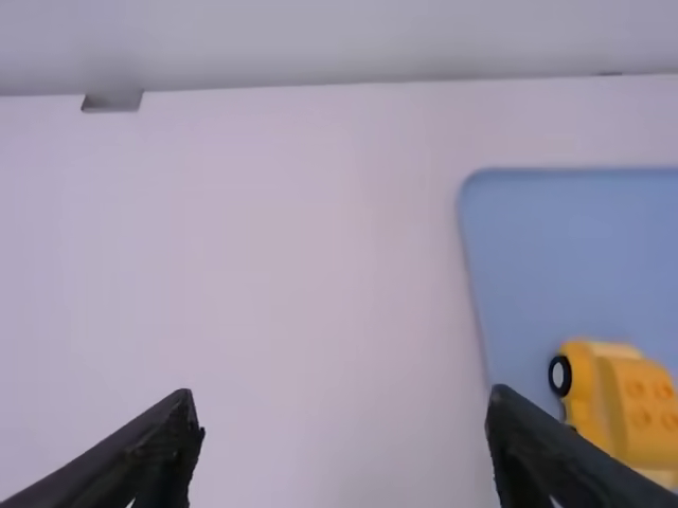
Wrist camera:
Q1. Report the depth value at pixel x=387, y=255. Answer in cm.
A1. 35.8 centimetres

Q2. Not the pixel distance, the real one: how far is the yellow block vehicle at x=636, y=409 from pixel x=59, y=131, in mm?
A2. 556 millimetres

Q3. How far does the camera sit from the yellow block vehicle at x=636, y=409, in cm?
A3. 23.7 centimetres

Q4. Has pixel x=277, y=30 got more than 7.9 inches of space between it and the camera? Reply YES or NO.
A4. YES

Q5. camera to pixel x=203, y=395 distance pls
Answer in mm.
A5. 304 millimetres

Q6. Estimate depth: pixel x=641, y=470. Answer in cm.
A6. 23.7 centimetres

